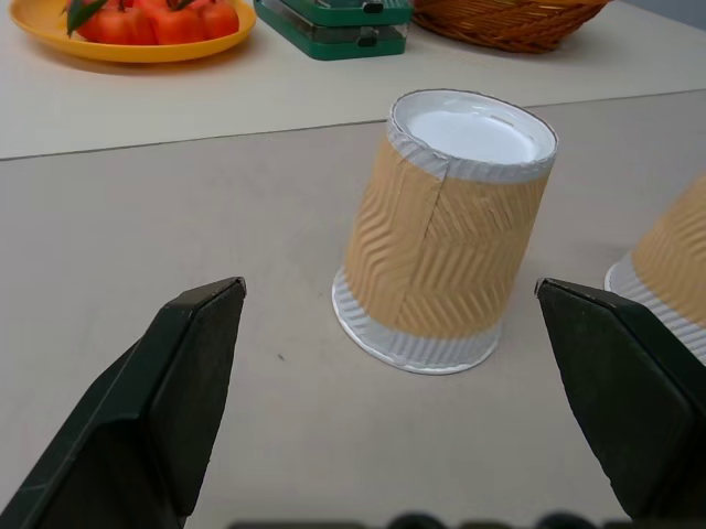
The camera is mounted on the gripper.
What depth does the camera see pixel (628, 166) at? I'd estimate 310 millimeters.
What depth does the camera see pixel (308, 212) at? I'd estimate 232 millimeters.
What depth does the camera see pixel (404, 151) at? I'd estimate 137 millimeters.
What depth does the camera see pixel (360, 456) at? I'd estimate 139 millimeters.
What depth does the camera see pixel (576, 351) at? I'd estimate 86 millimeters.
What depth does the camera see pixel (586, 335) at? I'd estimate 83 millimeters.
